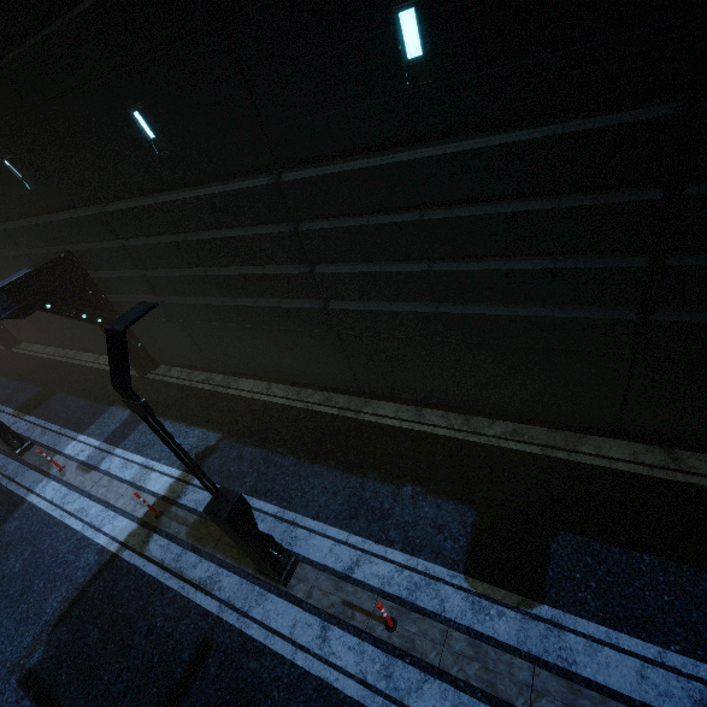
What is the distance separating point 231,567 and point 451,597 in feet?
14.4

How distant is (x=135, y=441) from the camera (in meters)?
11.9

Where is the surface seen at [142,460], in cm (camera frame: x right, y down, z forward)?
(-606, 309, 1110)

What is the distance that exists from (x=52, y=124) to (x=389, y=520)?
462 inches

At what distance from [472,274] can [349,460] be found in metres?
5.10

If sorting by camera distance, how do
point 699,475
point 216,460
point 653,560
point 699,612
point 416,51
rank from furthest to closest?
point 216,460 > point 699,475 > point 653,560 > point 699,612 > point 416,51

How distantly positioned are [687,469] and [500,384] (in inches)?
137

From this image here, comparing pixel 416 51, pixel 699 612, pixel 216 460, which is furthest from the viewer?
pixel 216 460

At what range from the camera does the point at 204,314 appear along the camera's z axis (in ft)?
36.9

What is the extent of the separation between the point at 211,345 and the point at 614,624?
1183 cm

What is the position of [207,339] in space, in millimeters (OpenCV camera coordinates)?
(-4710, -464, 12515)

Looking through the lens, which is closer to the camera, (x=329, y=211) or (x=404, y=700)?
(x=404, y=700)

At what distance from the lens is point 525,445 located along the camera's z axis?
26.8 feet

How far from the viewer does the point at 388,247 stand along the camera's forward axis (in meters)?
7.04

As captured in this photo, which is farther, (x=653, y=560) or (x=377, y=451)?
(x=377, y=451)

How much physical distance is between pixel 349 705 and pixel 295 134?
9.08 meters

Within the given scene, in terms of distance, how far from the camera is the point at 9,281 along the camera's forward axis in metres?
10.9

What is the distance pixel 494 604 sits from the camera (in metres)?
6.17

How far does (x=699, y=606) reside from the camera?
5.48m

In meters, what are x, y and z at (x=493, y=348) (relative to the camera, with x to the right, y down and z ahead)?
(2.83, -0.10, 7.78)

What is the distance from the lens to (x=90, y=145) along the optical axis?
353 inches

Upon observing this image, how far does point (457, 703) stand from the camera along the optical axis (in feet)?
17.7

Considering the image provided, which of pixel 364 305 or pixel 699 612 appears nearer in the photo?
pixel 699 612
